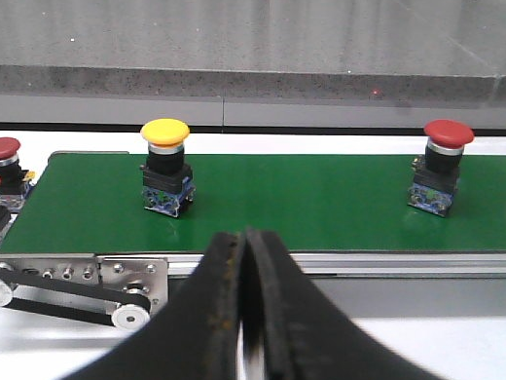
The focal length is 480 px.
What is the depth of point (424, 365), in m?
0.348
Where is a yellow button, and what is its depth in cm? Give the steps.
Pixel: (166, 133)
Opposite edges: (141, 132), (189, 132)
Span in the image = 189 - 141 = 48 px
True span ≈ 3.7 cm
Distance from the camera = focal length × true span / span in the image = 480 × 3.7 / 48 = 37.0 cm
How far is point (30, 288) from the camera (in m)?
0.350
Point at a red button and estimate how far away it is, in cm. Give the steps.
Pixel: (451, 134)
Opposite edges: (426, 134), (473, 134)
Span in the image = 473 - 426 = 47 px
True span ≈ 3.6 cm
Distance from the camera = focal length × true span / span in the image = 480 × 3.6 / 47 = 36.8 cm
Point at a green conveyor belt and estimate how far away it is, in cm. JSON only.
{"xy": [326, 203], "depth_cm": 42.4}
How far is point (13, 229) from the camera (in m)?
0.377
